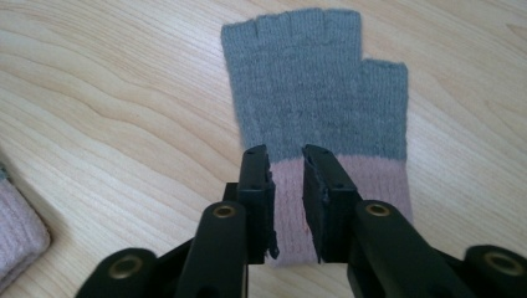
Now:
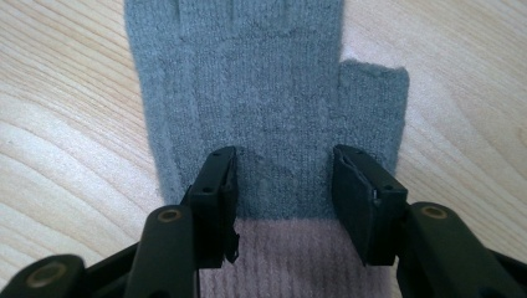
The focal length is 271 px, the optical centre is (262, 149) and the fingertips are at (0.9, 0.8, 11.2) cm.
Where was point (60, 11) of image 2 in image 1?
[176, 35]
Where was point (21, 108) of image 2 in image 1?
[146, 94]
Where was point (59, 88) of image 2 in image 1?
[172, 81]
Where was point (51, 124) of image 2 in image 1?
[166, 104]
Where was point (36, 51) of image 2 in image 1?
[159, 59]
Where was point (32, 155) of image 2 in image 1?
[152, 124]
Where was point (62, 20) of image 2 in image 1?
[178, 40]
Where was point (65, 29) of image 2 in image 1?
[179, 45]
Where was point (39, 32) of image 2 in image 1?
[162, 48]
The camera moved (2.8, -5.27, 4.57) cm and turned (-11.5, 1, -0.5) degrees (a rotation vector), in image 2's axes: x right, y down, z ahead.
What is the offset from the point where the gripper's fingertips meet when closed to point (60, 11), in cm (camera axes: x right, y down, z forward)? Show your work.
In image 1: (176, 35)
Lens distortion: small
Corrected for the turn = (176, 35) rotated by (11.5, -1, 0.5) degrees = (162, -38)
Parallax in x = 162 - 60 = 102 px
Pixels from centre = 162 - 262 = -100 px
Depth = (focal length * move right - pixels from centre * move ahead) / parallax = (271 * 2.8 - (-100) * 4.57) / 102 = (758.8 - (-457)) / 102 = 1215.8 / 102 = 11.9 cm
Right of the camera ≈ -9.0 cm
Down from the camera ≈ -6.1 cm
From the fingertips = (right, down, depth) - fingertips = (-9.0, -6.1, 11.9) - (0.9, 0.8, 11.2) = (-9.9, -6.9, 0.7) cm
Between the fingers? no
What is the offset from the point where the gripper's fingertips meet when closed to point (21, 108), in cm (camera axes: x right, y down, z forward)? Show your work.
In image 1: (146, 94)
Lens distortion: small
Corrected for the turn = (146, 94) rotated by (11.5, -1, 0.5) degrees = (133, 32)
Parallax in x = 133 - 21 = 112 px
Pixels from centre = 133 - 262 = -129 px
Depth = (focal length * move right - pixels from centre * move ahead) / parallax = (271 * 2.8 - (-129) * 4.57) / 112 = (758.8 - (-589.53)) / 112 = 1348.33 / 112 = 12.0 cm
Right of the camera ≈ -10.8 cm
Down from the camera ≈ -1.9 cm
From the fingertips = (right, down, depth) - fingertips = (-10.8, -1.9, 12.0) - (0.9, 0.8, 11.2) = (-11.7, -2.7, 0.8) cm
Between the fingers? no
